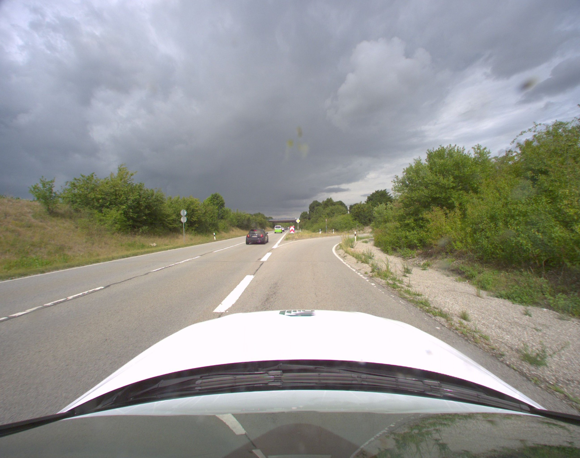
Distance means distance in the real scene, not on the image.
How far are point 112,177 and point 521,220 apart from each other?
93.2 ft

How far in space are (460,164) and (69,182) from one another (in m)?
27.7

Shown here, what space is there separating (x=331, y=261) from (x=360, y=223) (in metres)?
40.5

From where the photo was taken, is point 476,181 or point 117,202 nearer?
point 476,181

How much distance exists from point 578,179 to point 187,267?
13.3 meters

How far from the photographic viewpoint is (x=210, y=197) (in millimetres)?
44463

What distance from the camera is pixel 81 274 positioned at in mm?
7295

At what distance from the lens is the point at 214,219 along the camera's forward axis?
3837cm

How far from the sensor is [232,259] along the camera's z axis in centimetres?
1043

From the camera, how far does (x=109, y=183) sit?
19.4m

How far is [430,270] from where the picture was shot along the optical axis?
8189 millimetres

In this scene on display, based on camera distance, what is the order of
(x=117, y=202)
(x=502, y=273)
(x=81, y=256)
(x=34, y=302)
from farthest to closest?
(x=117, y=202) > (x=81, y=256) > (x=502, y=273) > (x=34, y=302)

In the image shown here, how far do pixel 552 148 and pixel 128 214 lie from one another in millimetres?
26298

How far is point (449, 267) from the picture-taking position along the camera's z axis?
797 centimetres

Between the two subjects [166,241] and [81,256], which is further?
[166,241]

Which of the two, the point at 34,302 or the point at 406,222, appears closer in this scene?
the point at 34,302

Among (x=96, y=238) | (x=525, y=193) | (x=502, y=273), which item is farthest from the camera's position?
(x=96, y=238)

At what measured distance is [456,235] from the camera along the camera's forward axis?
335 inches

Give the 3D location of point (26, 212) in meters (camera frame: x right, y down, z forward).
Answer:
(-17.06, -0.96, 13.82)

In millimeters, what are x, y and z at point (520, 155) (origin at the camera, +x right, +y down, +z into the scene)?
(8505, -2691, 8152)

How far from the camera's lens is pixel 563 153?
7795 mm

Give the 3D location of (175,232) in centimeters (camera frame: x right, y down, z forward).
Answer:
(-1436, 60, 2641)

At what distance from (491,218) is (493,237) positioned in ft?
4.77
